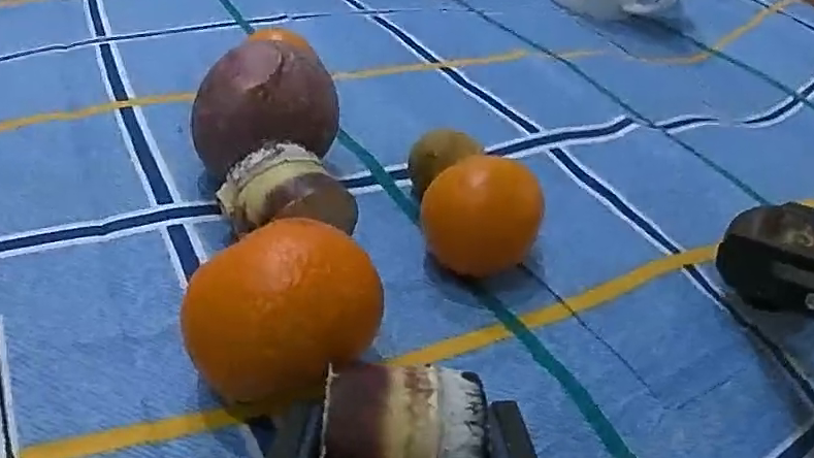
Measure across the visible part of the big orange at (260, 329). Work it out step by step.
Real size ≈ 4.7 cm
Edge pixels: (199, 376), (365, 251)
Apparent size = √((365 - 199)² + (376 - 251)²) = 208 px
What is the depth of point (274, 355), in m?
0.130
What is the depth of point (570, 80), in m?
0.314
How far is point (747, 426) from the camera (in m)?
0.158
